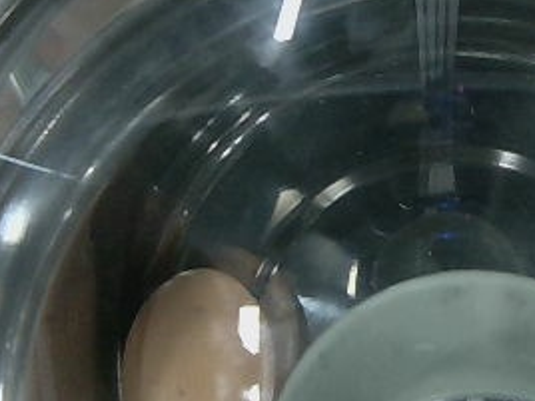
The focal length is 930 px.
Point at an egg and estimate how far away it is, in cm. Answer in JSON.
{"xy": [192, 360], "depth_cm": 25.4}
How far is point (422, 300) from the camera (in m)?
0.165
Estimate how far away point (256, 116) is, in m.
0.258
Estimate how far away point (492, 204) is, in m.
0.291
